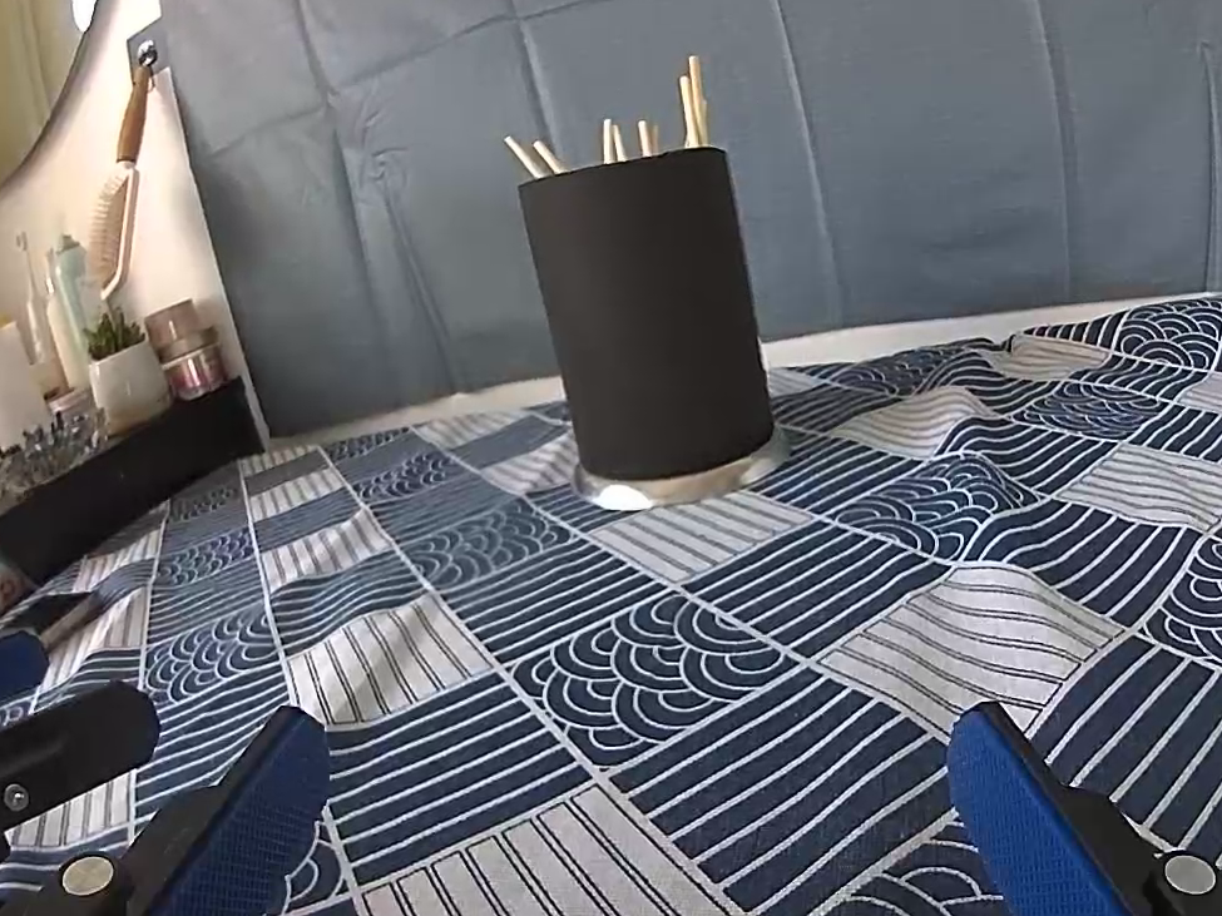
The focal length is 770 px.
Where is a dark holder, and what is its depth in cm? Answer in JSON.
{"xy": [641, 265], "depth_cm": 34.0}
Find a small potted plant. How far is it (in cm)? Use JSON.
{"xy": [125, 379], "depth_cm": 62.7}
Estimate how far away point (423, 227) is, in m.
0.637
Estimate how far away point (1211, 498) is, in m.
0.256
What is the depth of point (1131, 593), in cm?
21.8
